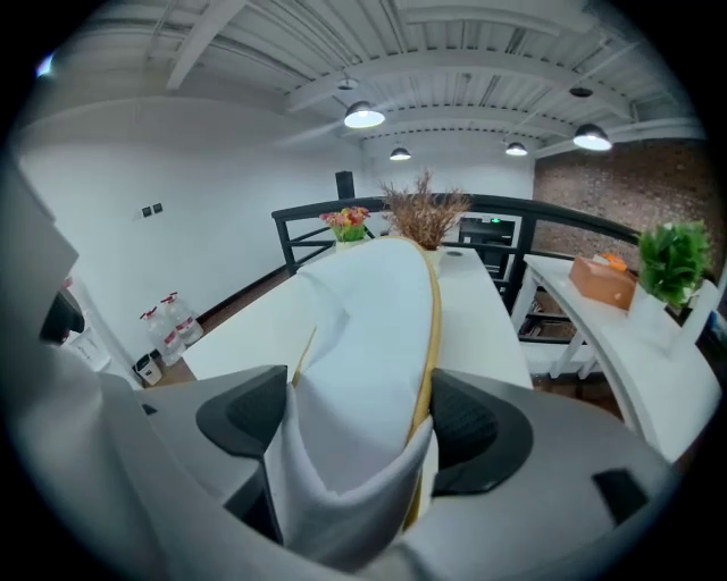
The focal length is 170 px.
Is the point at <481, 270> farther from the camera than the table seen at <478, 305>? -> yes
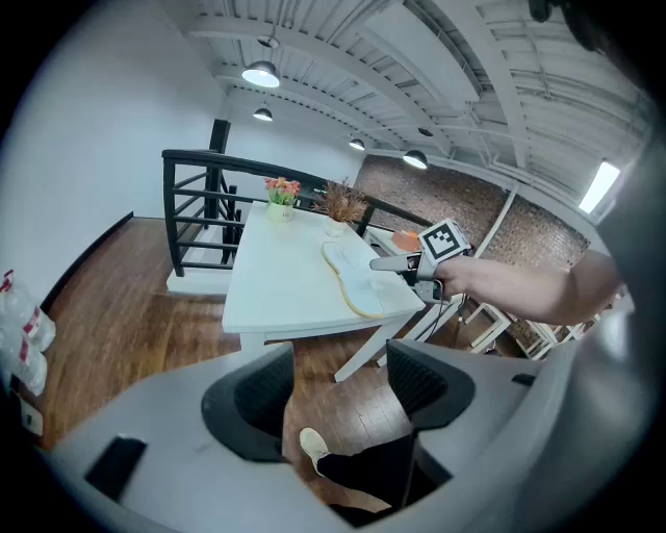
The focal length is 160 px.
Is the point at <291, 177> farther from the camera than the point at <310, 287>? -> yes
